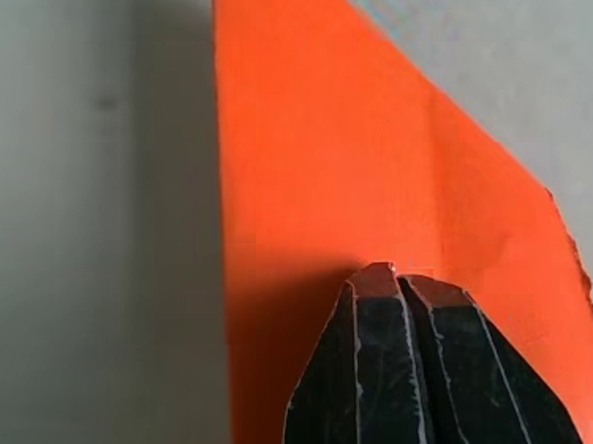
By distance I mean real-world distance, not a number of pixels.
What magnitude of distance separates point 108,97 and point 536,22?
0.126 m

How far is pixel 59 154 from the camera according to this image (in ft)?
0.413

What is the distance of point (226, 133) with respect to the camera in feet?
0.361

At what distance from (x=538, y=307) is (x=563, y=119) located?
6.5 cm

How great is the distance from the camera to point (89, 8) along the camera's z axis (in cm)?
14.5

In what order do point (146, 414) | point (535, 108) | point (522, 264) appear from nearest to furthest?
point (146, 414)
point (522, 264)
point (535, 108)

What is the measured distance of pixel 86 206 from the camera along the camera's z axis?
0.121 m

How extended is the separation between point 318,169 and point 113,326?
1.77 inches

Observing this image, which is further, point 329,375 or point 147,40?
point 147,40

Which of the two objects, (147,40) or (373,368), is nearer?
(373,368)

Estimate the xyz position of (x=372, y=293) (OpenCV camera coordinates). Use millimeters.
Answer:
(10, 9, 80)

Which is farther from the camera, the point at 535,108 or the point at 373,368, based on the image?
the point at 535,108

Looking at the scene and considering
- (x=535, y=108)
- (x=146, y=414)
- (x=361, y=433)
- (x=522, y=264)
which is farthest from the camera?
(x=535, y=108)

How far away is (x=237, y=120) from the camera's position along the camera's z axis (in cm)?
11.2

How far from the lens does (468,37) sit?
16.9 cm

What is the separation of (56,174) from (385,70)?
6.9cm

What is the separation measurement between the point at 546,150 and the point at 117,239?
0.106 meters

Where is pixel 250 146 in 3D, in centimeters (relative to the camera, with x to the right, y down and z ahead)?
(-0.8, -1.3, 11.1)

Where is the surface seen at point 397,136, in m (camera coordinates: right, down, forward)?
(0.020, -0.017, 0.123)

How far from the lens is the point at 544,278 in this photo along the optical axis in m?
0.126

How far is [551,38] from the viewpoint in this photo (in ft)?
0.583

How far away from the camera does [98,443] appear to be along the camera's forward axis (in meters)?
0.100
